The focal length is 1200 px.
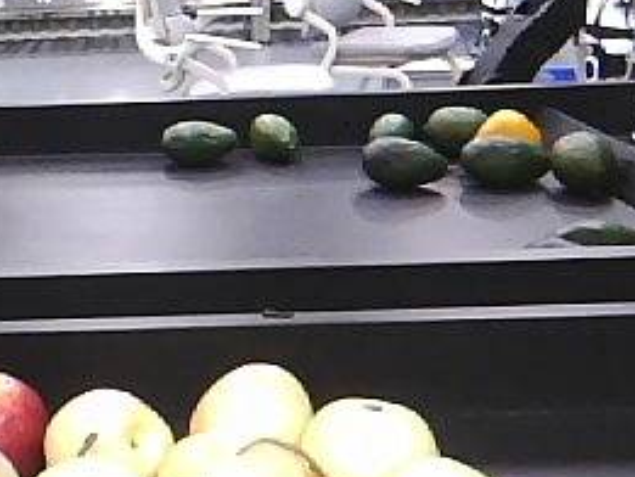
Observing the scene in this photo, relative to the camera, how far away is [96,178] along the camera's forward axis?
1.434m

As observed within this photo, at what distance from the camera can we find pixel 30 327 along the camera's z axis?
0.800 metres

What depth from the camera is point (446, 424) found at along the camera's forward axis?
82.5 cm

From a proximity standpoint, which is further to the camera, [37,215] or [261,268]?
[37,215]

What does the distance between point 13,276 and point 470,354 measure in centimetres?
33.7

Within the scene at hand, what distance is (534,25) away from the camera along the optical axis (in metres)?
2.508

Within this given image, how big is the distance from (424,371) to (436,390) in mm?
17

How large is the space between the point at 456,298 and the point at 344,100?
0.698m

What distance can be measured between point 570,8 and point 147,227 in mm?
1477

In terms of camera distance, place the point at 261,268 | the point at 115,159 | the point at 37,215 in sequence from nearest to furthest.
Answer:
the point at 261,268 → the point at 37,215 → the point at 115,159

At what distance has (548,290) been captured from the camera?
0.940 metres

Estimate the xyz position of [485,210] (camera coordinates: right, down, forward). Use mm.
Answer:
(172, -29, 1306)

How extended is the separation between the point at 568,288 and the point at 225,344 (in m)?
0.282

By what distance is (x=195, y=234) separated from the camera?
121.6 centimetres

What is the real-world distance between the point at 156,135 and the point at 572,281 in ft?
2.507

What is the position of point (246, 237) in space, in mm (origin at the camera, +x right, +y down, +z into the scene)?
(-71, -1, 1209)

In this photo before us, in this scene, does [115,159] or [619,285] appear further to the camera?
[115,159]

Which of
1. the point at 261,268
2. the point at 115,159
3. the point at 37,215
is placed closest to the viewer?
the point at 261,268

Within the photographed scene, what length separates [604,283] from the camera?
0.943 m

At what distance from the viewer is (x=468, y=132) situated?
149.9 centimetres

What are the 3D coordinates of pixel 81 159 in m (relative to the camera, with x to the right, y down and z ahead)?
(-0.303, -0.103, 1.530)

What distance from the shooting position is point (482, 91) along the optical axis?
1.607m

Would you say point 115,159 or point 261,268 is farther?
point 115,159
